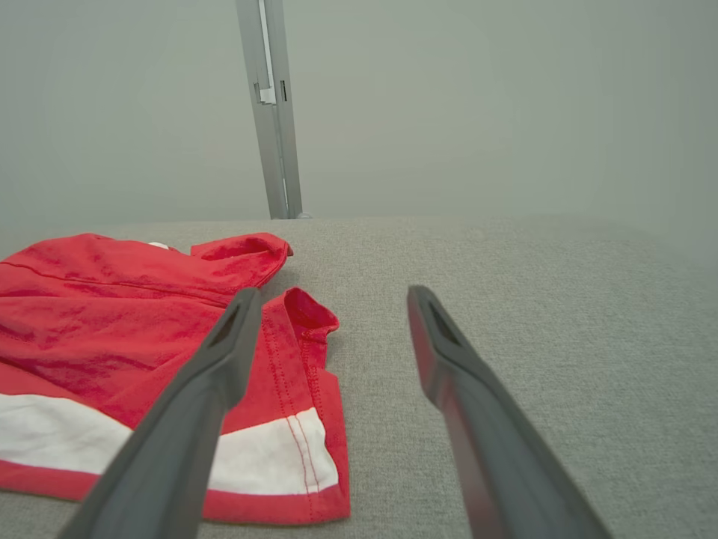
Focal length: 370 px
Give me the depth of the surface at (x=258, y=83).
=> 65.0 centimeters
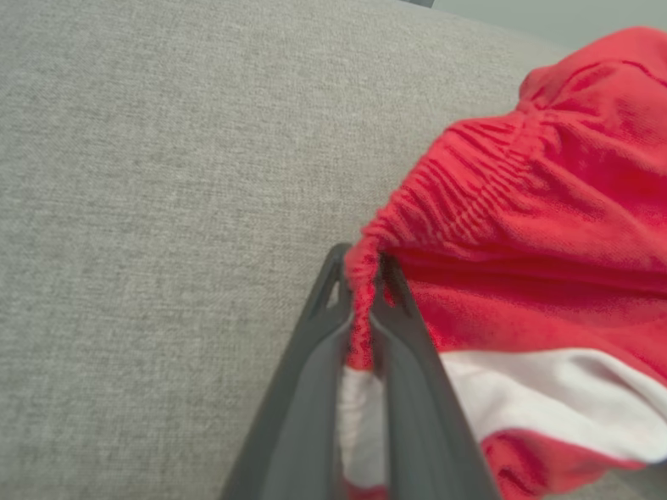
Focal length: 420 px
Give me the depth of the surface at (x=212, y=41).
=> 18.2 centimeters
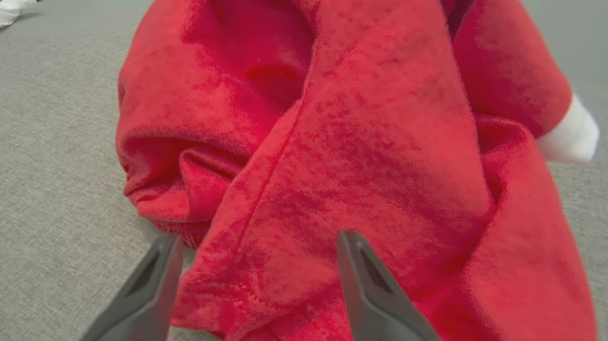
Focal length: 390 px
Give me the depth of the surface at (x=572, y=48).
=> 58.7 centimeters
